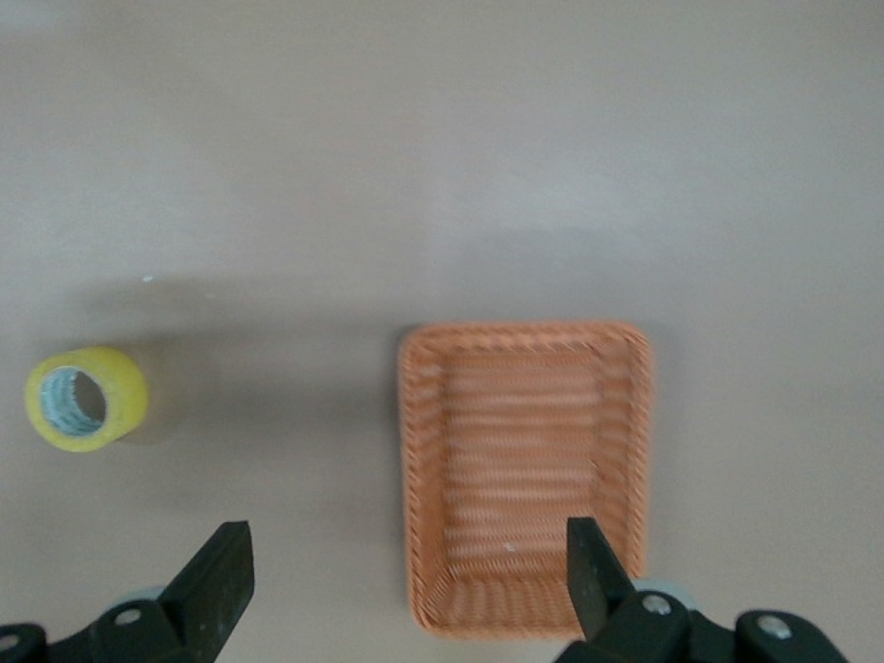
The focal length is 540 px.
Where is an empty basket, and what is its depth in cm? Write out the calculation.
Position in the image: (525, 470)
Endpoints: (404, 479), (647, 479)
Apparent size = 647 − 404 = 243 px
Actual size ≈ 24.5 cm
Distance = focal length × actual size ÷ apparent size = 540 × 24.5 ÷ 243 = 54.4 cm
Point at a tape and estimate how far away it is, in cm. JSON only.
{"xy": [86, 398], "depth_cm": 61.4}
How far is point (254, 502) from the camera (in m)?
0.625
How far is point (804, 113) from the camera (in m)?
0.531
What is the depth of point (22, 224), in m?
0.594
